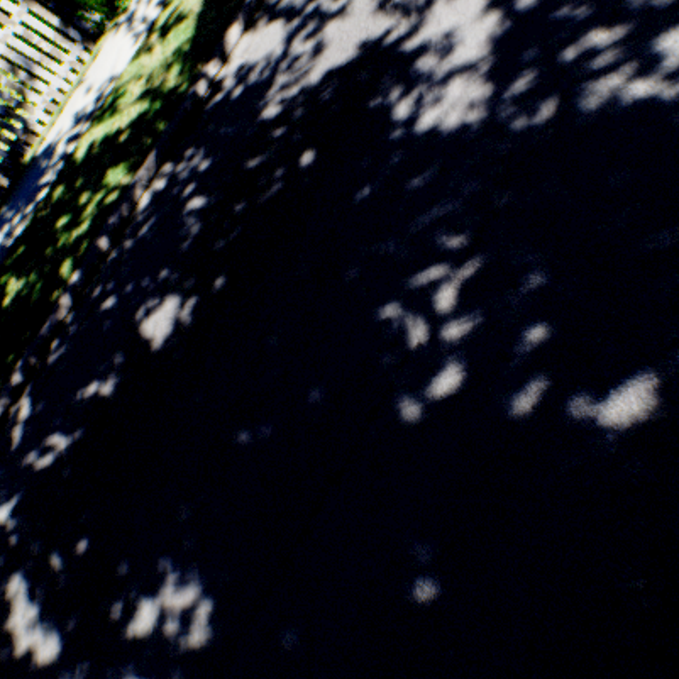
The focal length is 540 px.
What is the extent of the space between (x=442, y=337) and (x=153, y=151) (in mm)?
4643

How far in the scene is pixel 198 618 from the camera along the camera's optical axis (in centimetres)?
439

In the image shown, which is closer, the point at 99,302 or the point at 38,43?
the point at 99,302

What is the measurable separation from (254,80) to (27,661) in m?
5.83

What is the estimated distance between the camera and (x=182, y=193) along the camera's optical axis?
6117 mm

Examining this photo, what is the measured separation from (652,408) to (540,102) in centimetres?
223

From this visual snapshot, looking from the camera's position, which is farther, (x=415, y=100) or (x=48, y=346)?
(x=48, y=346)

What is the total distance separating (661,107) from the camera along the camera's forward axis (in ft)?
9.80

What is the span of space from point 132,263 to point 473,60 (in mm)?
4264

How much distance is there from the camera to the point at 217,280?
531 cm

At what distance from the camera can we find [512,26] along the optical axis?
385cm

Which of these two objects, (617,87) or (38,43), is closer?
(617,87)

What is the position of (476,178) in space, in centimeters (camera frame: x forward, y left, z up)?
(374, -101, 118)

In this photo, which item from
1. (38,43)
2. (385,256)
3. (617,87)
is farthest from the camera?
(38,43)

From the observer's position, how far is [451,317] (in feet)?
11.9

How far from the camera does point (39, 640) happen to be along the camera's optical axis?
5.49 m

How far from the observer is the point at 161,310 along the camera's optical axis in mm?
5737

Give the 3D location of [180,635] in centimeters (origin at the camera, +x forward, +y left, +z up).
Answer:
(446, 110, -210)

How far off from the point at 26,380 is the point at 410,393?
17.2ft

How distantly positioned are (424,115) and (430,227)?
41.1 inches

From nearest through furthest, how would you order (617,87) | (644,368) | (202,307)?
(644,368) → (617,87) → (202,307)

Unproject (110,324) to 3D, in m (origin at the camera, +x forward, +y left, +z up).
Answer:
(6.25, 2.38, 0.22)

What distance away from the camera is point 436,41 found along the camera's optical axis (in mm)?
4312
